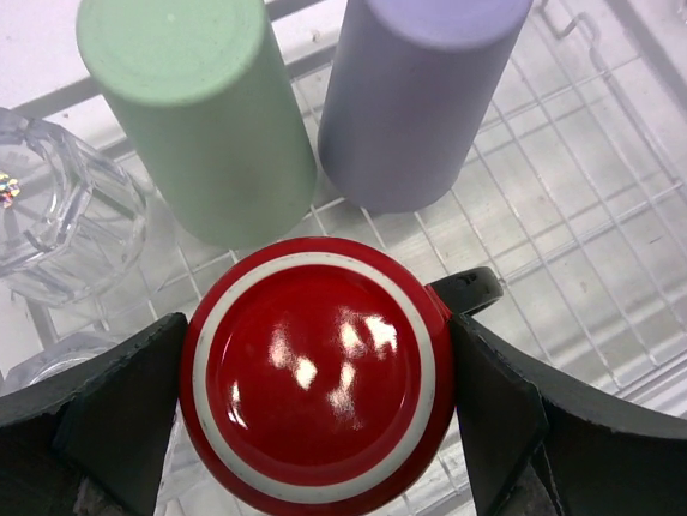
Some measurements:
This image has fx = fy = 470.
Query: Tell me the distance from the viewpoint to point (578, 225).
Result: Roughly 31.9 centimeters from the viewpoint.
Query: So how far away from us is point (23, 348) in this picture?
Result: Approximately 28.7 centimeters.
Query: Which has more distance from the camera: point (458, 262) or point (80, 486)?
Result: Point (458, 262).
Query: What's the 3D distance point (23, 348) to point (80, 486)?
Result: Close to 25.6 centimeters.
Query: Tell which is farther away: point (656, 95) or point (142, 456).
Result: Point (656, 95) is the farther one.
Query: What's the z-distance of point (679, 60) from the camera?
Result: Close to 35.2 centimeters.
